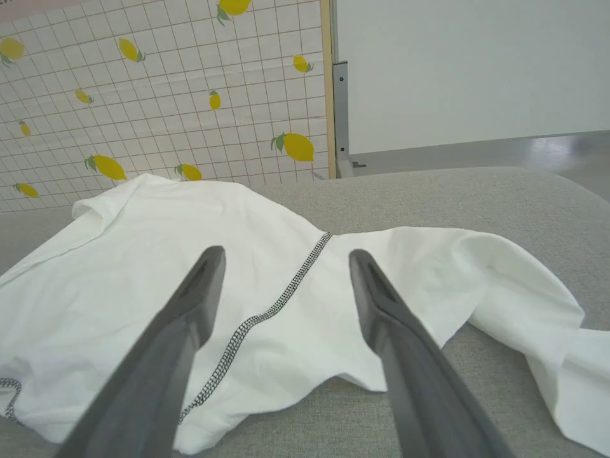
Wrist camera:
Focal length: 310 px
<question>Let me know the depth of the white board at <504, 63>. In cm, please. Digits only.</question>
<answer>91.1</answer>
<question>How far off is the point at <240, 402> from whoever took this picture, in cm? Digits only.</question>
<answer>19.0</answer>
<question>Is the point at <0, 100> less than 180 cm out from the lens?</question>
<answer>yes</answer>
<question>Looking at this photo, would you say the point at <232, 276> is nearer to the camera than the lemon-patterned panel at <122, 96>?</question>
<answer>yes</answer>
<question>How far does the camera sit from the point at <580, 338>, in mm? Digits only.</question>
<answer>218</answer>
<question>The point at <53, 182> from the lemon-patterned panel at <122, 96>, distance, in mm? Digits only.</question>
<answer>427</answer>
